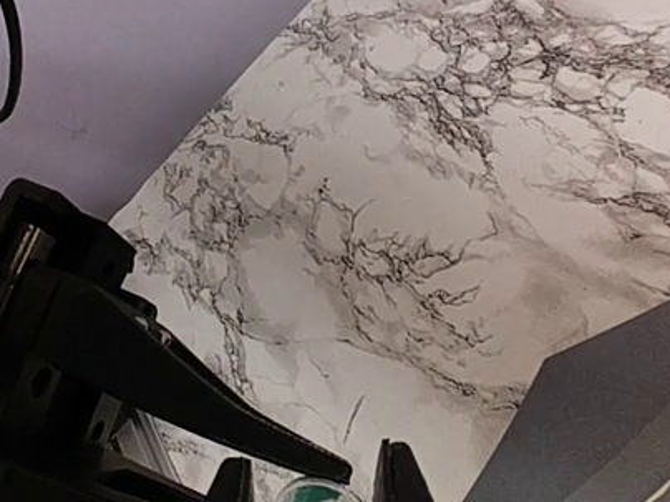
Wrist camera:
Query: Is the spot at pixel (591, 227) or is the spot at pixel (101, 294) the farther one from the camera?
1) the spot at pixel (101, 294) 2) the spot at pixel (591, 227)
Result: 2)
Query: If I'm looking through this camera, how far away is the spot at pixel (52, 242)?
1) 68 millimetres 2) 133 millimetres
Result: 2)
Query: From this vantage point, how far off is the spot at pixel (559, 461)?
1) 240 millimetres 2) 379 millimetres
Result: 1)
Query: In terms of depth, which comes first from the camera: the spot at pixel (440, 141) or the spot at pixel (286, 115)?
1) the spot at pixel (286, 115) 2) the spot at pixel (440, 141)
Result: 2)
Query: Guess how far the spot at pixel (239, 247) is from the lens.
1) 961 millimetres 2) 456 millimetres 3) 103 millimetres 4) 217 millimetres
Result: 2)
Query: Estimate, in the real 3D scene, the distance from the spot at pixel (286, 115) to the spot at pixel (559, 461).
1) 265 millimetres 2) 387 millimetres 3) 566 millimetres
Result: 2)
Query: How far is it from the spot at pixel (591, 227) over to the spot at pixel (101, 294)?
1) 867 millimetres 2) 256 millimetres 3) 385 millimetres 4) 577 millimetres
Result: 2)
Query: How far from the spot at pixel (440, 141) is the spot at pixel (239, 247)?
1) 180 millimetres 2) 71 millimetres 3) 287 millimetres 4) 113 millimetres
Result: 1)
